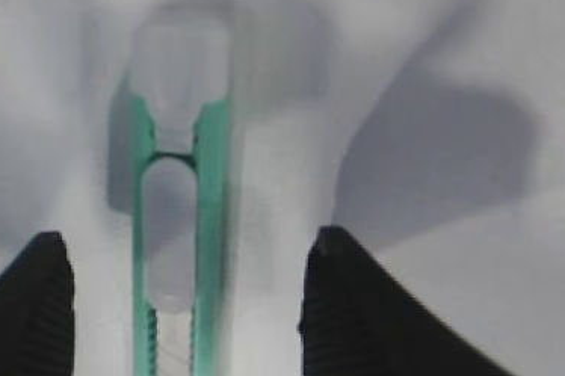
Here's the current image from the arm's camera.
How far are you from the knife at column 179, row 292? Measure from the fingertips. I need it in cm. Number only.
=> 1.0
